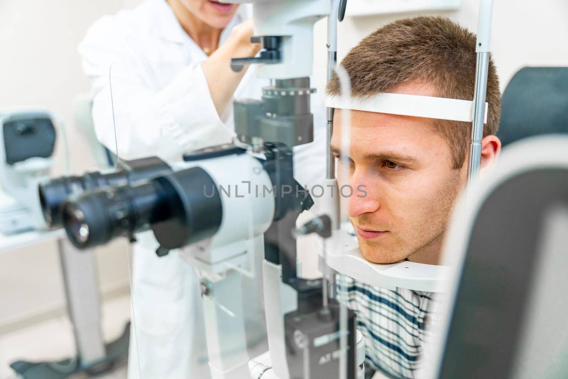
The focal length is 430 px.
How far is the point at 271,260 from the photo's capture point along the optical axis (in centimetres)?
50

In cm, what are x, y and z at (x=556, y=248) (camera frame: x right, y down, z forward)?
(15, 3, 24)

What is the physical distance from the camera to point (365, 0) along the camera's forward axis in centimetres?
82

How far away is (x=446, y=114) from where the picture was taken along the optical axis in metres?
0.68

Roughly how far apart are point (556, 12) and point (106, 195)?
1010 millimetres

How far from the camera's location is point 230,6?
64 cm

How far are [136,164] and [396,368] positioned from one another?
82cm

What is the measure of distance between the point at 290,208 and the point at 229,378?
0.25 m

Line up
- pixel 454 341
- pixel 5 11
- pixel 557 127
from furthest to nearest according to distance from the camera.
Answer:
pixel 5 11
pixel 557 127
pixel 454 341

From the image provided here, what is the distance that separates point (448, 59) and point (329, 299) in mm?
506

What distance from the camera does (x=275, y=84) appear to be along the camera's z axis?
491 mm

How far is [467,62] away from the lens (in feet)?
2.47

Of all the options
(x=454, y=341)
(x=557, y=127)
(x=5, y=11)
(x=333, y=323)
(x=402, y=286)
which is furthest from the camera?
(x=5, y=11)

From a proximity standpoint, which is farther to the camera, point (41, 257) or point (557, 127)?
point (41, 257)

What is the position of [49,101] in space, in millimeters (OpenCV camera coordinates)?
(-1271, -477, 2314)

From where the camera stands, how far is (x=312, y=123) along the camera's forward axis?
519 mm

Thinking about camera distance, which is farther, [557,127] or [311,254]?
[557,127]

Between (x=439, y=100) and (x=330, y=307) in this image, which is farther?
(x=439, y=100)

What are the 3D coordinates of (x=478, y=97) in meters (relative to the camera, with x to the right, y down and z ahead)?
(0.30, -0.14, 0.66)

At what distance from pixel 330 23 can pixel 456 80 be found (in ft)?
0.89

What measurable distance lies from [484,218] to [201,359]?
17.4 inches

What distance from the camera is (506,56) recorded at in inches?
39.5

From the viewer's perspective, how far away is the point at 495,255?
0.86 feet
